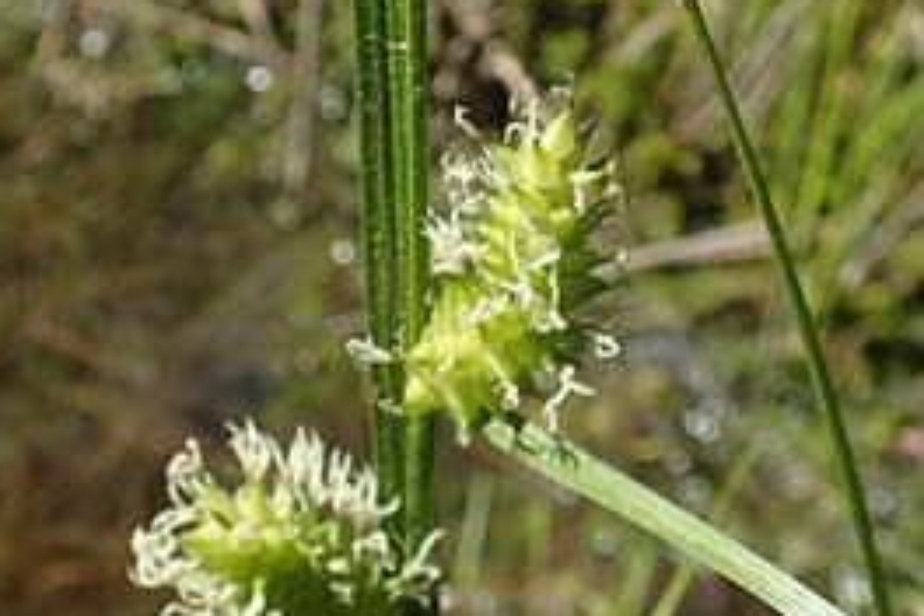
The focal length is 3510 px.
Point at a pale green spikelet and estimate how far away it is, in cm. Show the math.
Location: (519, 274)
Edge pixels: (467, 435), (565, 96)
Size in pixels = √((565 - 467)² + (435 - 96)²) = 353 px
Physical size ≈ 1.6 cm
Depth = focal length · physical size / size in pixels = 3510 · 1.6 / 353 = 15.9 cm
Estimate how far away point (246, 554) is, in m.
0.169
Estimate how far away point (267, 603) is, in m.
0.169
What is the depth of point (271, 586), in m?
0.168
